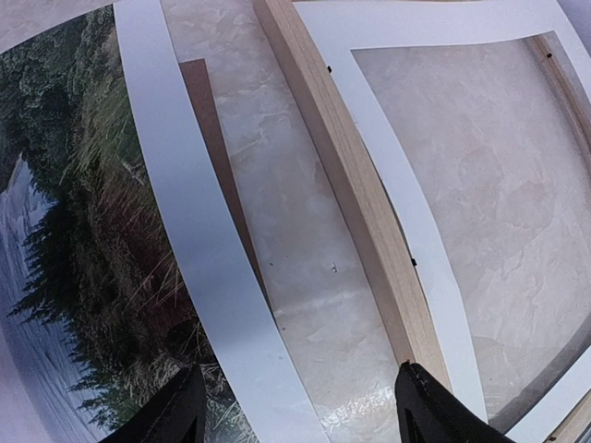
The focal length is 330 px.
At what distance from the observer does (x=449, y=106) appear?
0.23 m

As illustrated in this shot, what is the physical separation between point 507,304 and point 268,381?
18.6 centimetres

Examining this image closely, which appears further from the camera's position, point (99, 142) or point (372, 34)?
point (372, 34)

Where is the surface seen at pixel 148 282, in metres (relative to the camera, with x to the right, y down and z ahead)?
(-0.079, 0.032, 0.160)

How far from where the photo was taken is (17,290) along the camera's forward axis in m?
0.14

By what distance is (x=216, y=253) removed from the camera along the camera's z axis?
17.2 centimetres

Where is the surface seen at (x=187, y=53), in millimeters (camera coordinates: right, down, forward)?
(-74, -115, 193)

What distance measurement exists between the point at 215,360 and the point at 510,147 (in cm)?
28.3

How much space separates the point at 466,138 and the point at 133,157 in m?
0.24

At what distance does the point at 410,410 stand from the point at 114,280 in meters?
0.15

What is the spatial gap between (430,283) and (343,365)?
0.08m

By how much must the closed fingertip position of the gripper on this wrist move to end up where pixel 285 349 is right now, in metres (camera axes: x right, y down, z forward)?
(-0.007, 0.019, 0.076)

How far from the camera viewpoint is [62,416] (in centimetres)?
13.2

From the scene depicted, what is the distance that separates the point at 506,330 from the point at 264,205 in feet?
0.67

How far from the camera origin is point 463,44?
0.26m

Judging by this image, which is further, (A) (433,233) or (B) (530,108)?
(B) (530,108)

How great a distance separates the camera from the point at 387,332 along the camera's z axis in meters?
0.19

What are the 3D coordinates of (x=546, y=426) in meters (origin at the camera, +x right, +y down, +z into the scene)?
(0.223, 0.183, 0.189)

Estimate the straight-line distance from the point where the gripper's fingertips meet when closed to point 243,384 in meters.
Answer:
0.08

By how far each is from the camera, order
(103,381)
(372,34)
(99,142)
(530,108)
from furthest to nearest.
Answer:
(530,108) > (372,34) > (99,142) > (103,381)

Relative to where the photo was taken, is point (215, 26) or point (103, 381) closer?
point (103, 381)

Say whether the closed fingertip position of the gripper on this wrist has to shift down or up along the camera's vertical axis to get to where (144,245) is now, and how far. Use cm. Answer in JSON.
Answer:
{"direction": "up", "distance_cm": 3.8}

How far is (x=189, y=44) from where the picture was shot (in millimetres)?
195

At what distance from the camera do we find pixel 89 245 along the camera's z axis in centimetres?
15.6

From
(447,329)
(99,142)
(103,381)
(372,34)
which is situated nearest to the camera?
(103,381)

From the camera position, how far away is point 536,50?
0.29 metres

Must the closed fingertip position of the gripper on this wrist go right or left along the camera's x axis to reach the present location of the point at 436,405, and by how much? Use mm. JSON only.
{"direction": "right", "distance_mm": 33}
